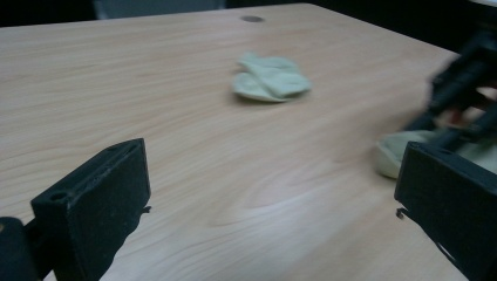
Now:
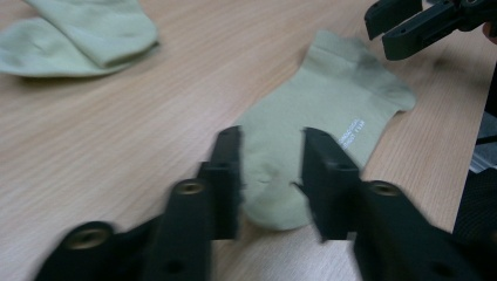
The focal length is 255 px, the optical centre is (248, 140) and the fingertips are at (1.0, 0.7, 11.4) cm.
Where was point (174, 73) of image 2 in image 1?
[318, 106]
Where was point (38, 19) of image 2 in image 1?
[245, 73]
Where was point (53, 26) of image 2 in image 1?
[253, 77]
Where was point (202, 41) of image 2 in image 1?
[333, 92]
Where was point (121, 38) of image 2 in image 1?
[289, 84]
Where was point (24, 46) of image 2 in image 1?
[242, 84]
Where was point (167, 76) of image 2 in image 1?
[313, 107]
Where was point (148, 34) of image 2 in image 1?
[304, 83]
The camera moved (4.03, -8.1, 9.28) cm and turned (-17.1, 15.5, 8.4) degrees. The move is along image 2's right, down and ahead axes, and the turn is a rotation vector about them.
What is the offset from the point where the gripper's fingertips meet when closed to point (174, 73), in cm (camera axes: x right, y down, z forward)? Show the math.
In image 1: (318, 106)
Lens distortion: small
With the camera's turn undone = (318, 106) rotated by (17.1, -15.5, -8.4) degrees = (238, 20)
Shift in x = 238 - 174 = 64 px
Pixels from centre = 238 - 248 = -10 px
Depth = (focal length × move right - pixels from centre × move ahead) / shift = (255 × 4.03 - (-10) × 9.28) / 64 = (1027.65 - (-92.8)) / 64 = 1120.45 / 64 = 17.5 cm
Right of the camera = (x - centre x) × depth / focal length = (174 - 248) × 17.5 / 255 = -5.1 cm
Down from the camera = (y - centre y) × depth / focal length = (73 - 140) × 17.5 / 255 = -4.6 cm
Offset = (right, down, depth) - fingertips = (-5.1, -4.6, 17.5) - (1.0, 0.7, 11.4) = (-6.1, -5.3, 6.1) cm
Would the fingertips close on that exact spot? no
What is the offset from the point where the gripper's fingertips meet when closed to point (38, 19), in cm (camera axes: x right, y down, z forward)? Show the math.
In image 1: (245, 73)
Lens distortion: small
With the camera's turn undone = (245, 73) rotated by (17.1, -15.5, -8.4) degrees = (150, -17)
Shift in x = 150 - 38 = 112 px
Pixels from centre = 150 - 248 = -98 px
Depth = (focal length × move right - pixels from centre × move ahead) / shift = (255 × 4.03 - (-98) × 9.28) / 112 = (1027.65 - (-909.44)) / 112 = 1937.09 / 112 = 17.3 cm
Right of the camera ≈ -14.4 cm
Down from the camera ≈ -8.3 cm
Offset = (right, down, depth) - fingertips = (-14.4, -8.3, 17.3) - (1.0, 0.7, 11.4) = (-15.4, -9.0, 5.9) cm
Would the fingertips close on that exact spot? no
